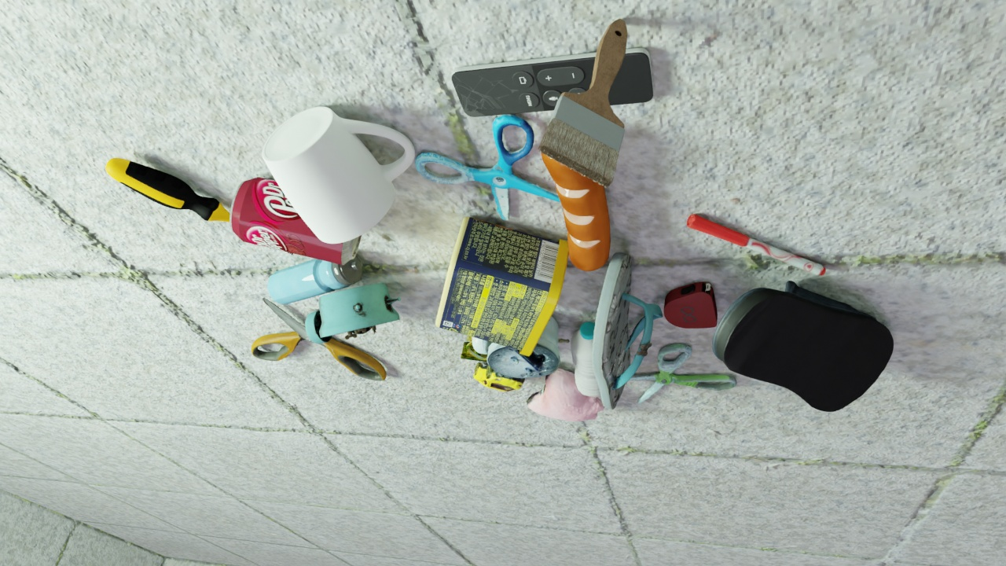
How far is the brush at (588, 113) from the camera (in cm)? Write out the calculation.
Edges: (623, 21), (561, 163)
Physical span across the view ≈ 9.5 cm
Apparent span = √((623 − 561)² + (163 − 21)²) = 155 px
Focal length ≈ 720 px
Distance from the camera = focal length × physical span ÷ apparent span = 720 × 9.5 ÷ 155 = 44.1 cm
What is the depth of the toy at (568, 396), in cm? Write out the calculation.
Edges: (545, 377), (596, 417)
Physical span across the view ≈ 8.4 cm
Apparent span = √((596 − 545)² + (417 − 377)²) = 65 px
Distance from the camera = focal length × physical span ÷ apparent span = 720 × 8.4 ÷ 65 = 93.0 cm
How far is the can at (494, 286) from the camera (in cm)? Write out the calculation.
Edges: (518, 230), (488, 341)
Physical span across the view ≈ 11.4 cm
Apparent span = √((518 − 488)² + (341 − 230)²) = 115 px
Distance from the camera = focal length × physical span ÷ apparent span = 720 × 11.4 ÷ 115 = 71.4 cm
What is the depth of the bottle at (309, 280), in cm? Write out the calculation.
Edges: (268, 290), (362, 265)
Physical span across the view ≈ 10.8 cm
Apparent span = √((362 − 268)² + (290 − 265)²) = 97 px
Distance from the camera = focal length × physical span ÷ apparent span = 720 × 10.8 ÷ 97 = 80.2 cm
